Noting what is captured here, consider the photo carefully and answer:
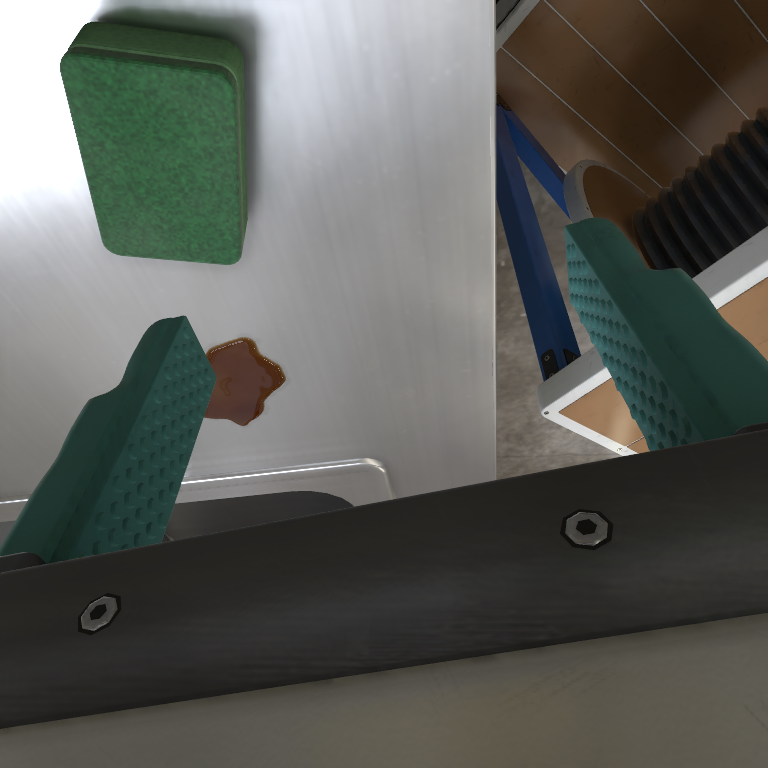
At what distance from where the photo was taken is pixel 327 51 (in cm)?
26.1

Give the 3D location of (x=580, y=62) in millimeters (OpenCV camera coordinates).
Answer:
(320, -523, 1011)

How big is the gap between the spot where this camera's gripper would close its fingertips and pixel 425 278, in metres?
0.21

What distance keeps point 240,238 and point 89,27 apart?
0.326ft

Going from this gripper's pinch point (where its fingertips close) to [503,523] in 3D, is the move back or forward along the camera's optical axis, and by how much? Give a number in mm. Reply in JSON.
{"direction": "back", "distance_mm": 90}

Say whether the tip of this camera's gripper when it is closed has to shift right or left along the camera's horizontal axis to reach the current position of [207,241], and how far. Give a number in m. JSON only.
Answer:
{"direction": "left", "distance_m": 0.082}

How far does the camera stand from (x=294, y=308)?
0.37 meters

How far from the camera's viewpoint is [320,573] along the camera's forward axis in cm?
6.2

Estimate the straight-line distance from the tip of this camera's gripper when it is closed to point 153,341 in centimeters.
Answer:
5.3

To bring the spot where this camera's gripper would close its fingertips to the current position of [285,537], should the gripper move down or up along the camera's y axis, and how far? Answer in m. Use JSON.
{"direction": "down", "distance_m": 0.035}

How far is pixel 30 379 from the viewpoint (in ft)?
1.36

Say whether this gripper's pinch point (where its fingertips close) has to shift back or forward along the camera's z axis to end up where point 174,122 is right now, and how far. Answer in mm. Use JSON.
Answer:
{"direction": "forward", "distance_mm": 97}

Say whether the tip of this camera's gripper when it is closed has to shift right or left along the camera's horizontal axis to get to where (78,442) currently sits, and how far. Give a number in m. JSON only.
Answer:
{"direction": "left", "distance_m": 0.056}

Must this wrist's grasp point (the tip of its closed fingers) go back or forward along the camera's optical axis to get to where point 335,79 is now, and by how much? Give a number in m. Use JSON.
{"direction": "forward", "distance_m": 0.118}

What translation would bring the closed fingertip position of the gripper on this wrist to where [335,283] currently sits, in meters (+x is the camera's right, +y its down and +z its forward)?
(-0.026, -0.039, 0.208)

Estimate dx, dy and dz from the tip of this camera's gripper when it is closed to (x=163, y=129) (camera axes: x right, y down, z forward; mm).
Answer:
(-87, -84, 100)

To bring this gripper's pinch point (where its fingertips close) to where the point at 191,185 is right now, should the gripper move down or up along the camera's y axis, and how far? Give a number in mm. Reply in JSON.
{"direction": "up", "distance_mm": 68}

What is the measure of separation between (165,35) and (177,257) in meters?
0.10

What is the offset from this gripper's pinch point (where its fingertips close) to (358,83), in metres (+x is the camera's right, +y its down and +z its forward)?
(-0.010, -0.112, 0.120)

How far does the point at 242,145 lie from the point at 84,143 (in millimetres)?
64
